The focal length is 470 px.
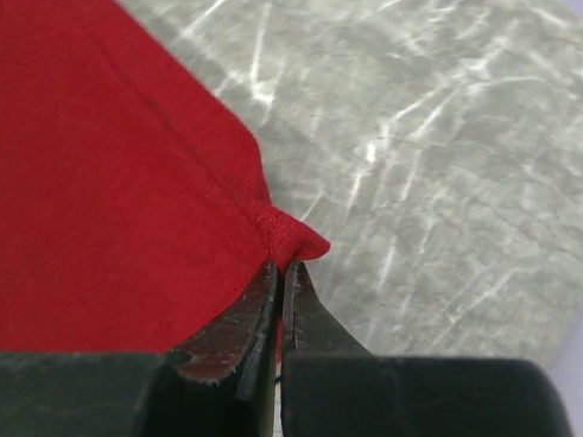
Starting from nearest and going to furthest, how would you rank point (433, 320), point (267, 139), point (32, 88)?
point (32, 88), point (267, 139), point (433, 320)

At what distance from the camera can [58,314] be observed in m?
0.183

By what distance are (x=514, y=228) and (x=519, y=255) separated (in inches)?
0.58

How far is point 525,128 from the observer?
24.3cm

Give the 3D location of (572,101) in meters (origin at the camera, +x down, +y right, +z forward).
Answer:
(-0.064, 0.154, 0.250)

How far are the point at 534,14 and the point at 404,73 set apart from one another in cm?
8.5

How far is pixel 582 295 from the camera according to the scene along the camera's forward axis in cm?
25.2

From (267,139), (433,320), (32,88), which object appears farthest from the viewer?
(433,320)

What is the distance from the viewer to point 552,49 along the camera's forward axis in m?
0.246

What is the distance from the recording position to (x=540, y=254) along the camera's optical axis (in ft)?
0.808

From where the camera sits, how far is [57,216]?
0.181 metres

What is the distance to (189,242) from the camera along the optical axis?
0.190 meters

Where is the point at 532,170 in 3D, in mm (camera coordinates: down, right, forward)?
(-26, 128, 244)

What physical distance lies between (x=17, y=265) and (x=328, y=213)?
0.130m

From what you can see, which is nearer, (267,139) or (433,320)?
(267,139)

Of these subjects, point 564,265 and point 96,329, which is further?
point 564,265

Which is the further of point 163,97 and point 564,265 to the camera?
point 564,265

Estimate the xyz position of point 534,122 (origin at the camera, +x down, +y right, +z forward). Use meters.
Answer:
(-0.051, 0.129, 0.244)

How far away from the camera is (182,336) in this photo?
7.64 inches

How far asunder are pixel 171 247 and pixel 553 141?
0.205 metres

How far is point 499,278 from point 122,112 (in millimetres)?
197

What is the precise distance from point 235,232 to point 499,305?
14.6 cm

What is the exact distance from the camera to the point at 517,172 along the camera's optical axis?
0.242m
